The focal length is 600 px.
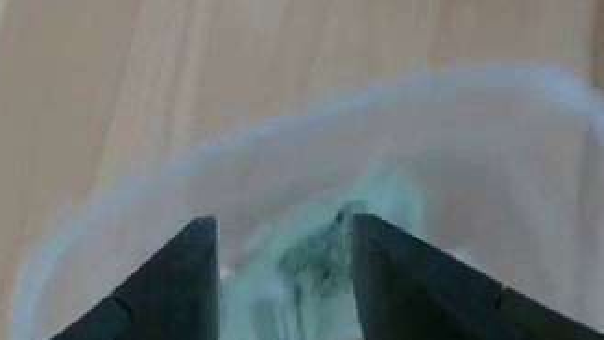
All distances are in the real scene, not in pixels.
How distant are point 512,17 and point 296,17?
67mm

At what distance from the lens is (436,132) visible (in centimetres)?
18.5

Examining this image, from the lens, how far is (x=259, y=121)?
18.4cm

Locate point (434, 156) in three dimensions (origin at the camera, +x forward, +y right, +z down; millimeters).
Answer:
(184, 39, -4)

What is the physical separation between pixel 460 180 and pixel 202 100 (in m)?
0.081

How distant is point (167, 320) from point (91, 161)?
0.411 feet

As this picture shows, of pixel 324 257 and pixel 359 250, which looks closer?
pixel 359 250

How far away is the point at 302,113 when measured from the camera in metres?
0.185

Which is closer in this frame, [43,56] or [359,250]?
[359,250]

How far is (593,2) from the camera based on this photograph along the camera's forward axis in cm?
19.5

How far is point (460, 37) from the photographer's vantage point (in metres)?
0.191

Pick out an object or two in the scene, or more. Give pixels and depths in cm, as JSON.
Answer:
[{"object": "packet", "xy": [313, 276], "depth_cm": 16.9}]

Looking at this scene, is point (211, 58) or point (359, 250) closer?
point (359, 250)

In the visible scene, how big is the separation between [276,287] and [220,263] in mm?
18

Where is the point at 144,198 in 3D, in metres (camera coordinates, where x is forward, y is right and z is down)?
(0.179, -0.048, 0.009)

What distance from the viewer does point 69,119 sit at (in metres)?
0.183

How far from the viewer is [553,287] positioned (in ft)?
0.582

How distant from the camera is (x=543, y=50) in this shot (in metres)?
0.191
